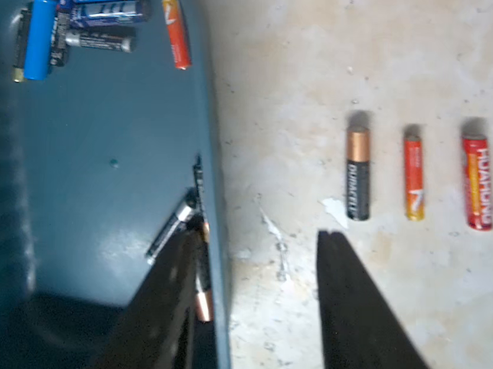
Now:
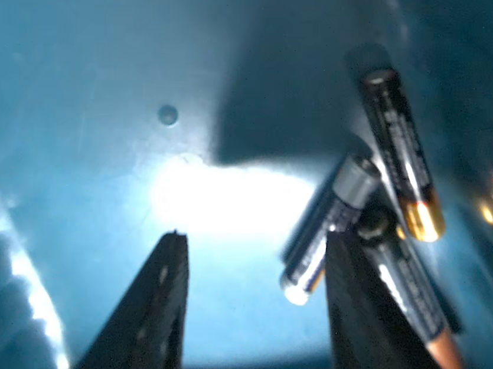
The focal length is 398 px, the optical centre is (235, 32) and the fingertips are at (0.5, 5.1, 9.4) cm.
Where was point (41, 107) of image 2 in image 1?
[58, 148]
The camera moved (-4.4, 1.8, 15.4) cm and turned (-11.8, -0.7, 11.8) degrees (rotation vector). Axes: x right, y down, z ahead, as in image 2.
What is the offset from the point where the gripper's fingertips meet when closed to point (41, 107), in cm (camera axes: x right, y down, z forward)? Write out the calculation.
In image 1: (58, 148)
Lens distortion: small, but non-square pixels can throw off triangulation
Estimated depth: about 11.6 cm
Right of the camera = (x - centre x) * depth / focal length = (41 - 235) * 11.6 / 398 = -5.7 cm
Down from the camera = (y - centre y) * depth / focal length = (107 - 32) * 11.6 / 398 = 2.2 cm
Offset = (right, down, depth) - fingertips = (-5.7, 2.2, 11.6) - (0.5, 5.1, 9.4) = (-6.2, -2.9, 2.2) cm
Between the fingers? no
